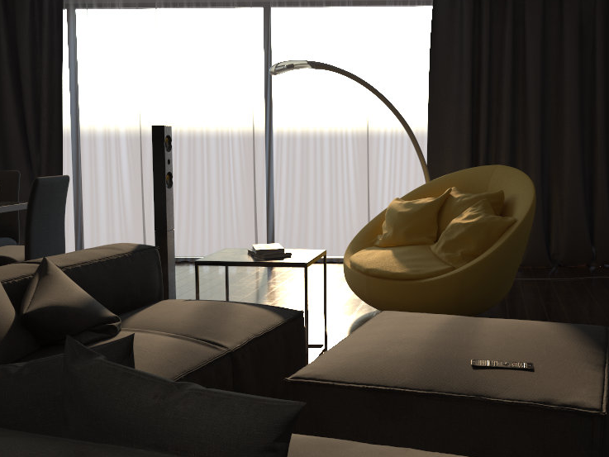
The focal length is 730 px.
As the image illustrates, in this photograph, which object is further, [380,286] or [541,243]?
[541,243]

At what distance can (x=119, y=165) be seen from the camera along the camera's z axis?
723 cm

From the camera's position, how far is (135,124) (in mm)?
7207

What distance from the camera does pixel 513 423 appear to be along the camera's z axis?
2.19m

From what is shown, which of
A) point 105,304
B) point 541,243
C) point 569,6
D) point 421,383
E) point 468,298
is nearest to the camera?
point 421,383

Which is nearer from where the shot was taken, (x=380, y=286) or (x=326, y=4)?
(x=380, y=286)

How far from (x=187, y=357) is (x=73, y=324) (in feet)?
1.43

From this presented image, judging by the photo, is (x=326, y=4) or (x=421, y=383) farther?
(x=326, y=4)

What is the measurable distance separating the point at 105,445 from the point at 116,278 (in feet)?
7.19

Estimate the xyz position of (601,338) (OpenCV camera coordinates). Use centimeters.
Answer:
(119, 44, 282)

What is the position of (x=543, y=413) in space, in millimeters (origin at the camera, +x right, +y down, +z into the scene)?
(722, 563, 2164)

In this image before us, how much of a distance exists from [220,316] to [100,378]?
183 cm

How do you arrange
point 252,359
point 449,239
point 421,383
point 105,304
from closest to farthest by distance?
point 421,383, point 252,359, point 105,304, point 449,239

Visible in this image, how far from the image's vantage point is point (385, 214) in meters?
5.30

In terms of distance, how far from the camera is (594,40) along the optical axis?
6137mm

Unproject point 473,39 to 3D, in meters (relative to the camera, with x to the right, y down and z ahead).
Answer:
(1.51, -1.70, 6.32)

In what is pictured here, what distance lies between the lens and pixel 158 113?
7.10 meters

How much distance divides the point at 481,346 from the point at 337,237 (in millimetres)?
4446

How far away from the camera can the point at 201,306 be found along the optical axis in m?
3.36

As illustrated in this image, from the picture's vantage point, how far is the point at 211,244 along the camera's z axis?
7.20 metres

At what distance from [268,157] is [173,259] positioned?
2.94 meters

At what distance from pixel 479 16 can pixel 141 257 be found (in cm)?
405

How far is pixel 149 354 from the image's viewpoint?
2680 millimetres
